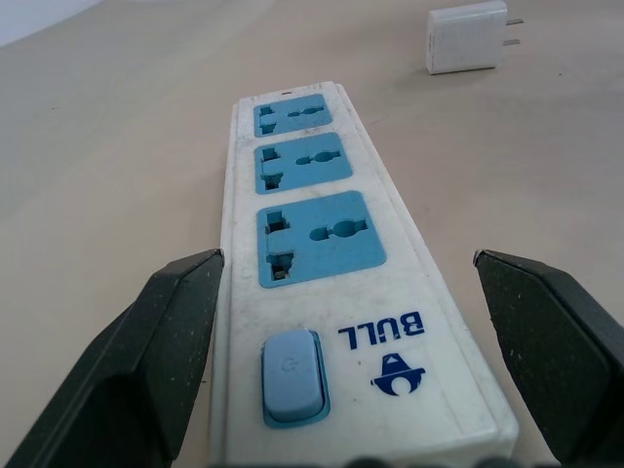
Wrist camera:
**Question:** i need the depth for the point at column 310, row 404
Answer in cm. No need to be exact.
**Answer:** Maybe 7 cm.

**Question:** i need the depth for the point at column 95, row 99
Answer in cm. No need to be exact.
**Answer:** Maybe 33 cm.

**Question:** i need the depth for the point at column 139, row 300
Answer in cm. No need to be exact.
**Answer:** Maybe 7 cm.

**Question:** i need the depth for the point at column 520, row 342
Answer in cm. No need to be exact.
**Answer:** Maybe 8 cm.

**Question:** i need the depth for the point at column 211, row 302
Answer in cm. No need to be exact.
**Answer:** Maybe 10 cm.

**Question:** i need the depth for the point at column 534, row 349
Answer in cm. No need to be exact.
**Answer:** Maybe 8 cm.

